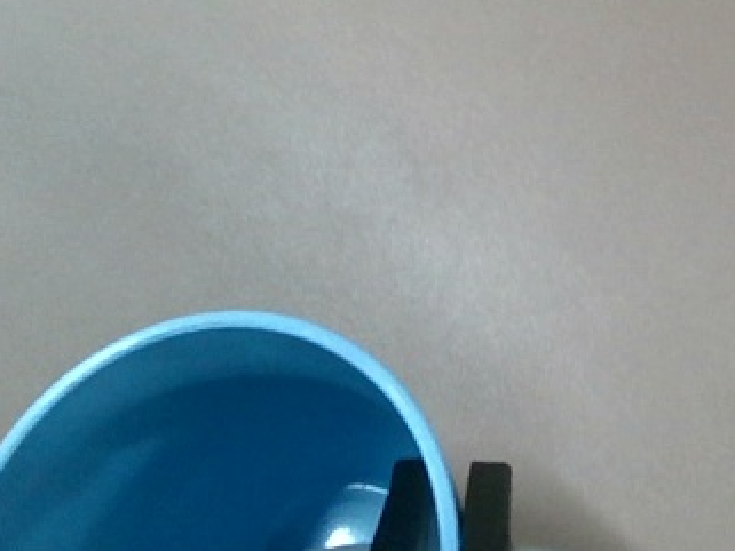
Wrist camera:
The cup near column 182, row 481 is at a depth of 18.3 cm.
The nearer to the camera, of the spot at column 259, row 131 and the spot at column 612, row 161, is the spot at column 612, row 161.
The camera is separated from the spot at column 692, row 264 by 24.0 cm.
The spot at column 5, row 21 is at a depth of 33.5 cm.
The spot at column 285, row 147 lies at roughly 28.8 cm from the camera.
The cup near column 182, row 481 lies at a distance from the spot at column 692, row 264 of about 14.5 cm.
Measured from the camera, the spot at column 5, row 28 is 33.4 cm away.
